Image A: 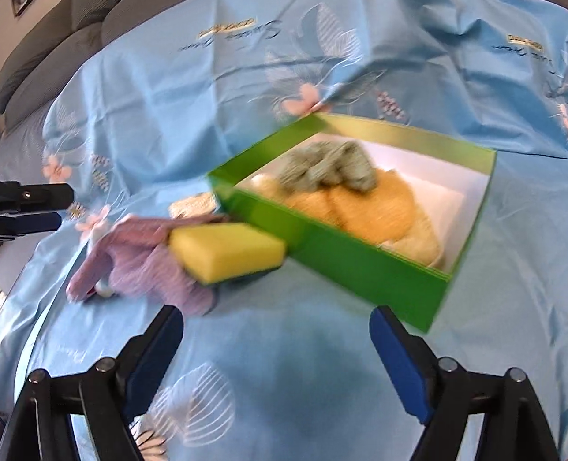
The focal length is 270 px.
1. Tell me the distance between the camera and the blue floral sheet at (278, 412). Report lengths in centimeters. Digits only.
15.8
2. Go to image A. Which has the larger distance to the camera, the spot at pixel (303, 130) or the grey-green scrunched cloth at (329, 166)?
spot at pixel (303, 130)
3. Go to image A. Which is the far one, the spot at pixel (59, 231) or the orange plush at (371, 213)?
spot at pixel (59, 231)
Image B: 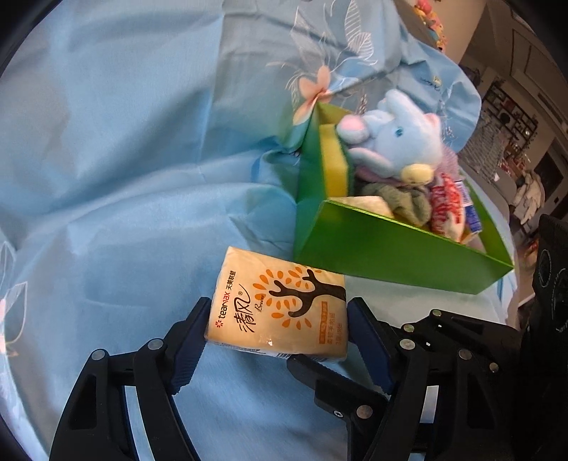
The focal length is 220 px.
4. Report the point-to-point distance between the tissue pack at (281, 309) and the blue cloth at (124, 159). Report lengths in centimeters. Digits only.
17.8
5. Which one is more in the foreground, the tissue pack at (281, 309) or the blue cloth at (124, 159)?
tissue pack
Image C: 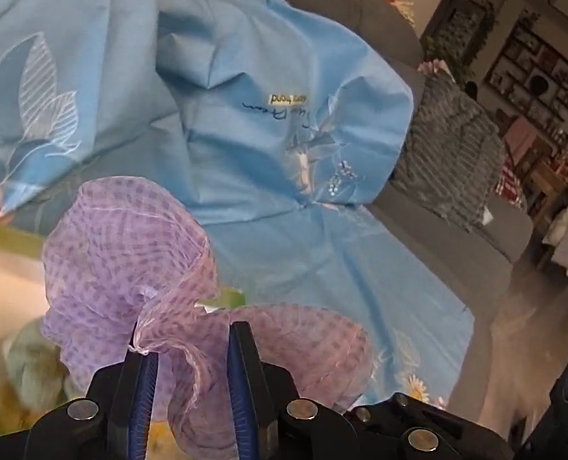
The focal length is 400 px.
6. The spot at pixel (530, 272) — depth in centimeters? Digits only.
309.4
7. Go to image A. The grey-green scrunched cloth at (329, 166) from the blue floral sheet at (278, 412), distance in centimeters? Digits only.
20.0
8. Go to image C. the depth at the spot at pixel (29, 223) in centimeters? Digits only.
34.0
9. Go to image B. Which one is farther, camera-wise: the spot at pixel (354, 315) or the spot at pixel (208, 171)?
spot at pixel (208, 171)
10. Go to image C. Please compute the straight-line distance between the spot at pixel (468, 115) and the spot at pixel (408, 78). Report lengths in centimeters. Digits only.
27.2
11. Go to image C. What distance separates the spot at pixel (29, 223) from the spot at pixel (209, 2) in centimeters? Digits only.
35.4
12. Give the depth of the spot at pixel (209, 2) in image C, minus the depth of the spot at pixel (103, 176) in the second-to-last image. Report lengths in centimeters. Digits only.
31.4
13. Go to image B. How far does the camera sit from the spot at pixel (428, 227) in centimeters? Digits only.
17.0
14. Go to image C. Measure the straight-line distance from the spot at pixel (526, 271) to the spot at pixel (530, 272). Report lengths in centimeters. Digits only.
8.2
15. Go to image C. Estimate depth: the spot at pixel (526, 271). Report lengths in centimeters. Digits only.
305.9
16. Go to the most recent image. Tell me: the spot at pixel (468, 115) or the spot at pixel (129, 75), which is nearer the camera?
spot at pixel (129, 75)
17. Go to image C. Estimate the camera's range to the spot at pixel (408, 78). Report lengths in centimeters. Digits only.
125.8
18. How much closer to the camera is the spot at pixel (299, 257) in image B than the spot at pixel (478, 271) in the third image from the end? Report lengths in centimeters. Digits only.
4.1
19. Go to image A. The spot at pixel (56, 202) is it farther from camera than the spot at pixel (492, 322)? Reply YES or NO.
NO
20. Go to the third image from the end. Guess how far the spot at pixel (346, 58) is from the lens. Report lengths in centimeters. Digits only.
32.5
